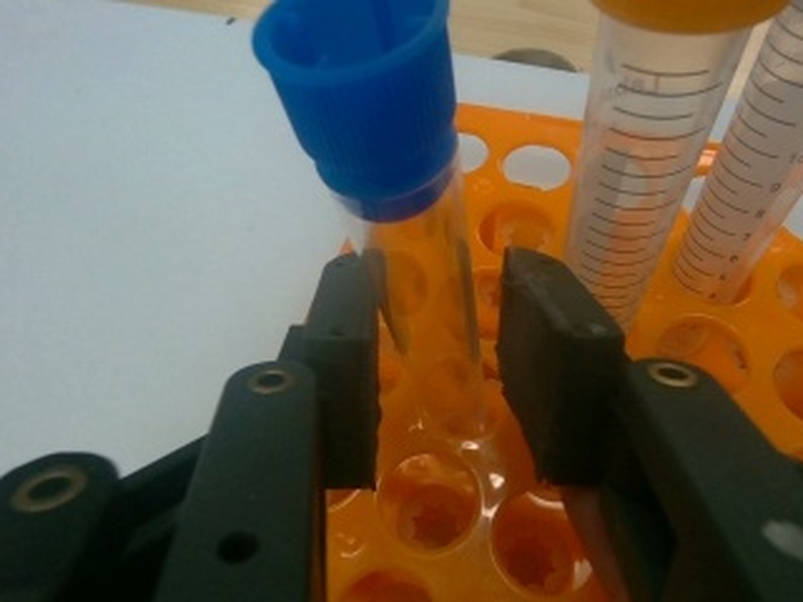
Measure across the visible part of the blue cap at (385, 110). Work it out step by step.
Actual span ≈ 1.6 cm
Endpoints: (287, 110), (452, 110)
Apparent span = 452 - 287 = 165 px
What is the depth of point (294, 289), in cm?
19.0
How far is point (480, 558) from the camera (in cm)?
9.8
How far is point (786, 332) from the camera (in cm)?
11.4
